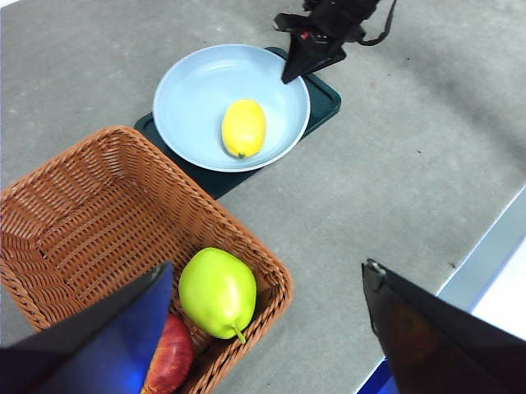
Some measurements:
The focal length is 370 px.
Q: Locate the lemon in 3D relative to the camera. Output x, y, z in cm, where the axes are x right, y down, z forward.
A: (-3.2, -9.0, 47.1)
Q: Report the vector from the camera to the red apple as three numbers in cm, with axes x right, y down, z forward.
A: (-8.3, 14.0, 32.5)
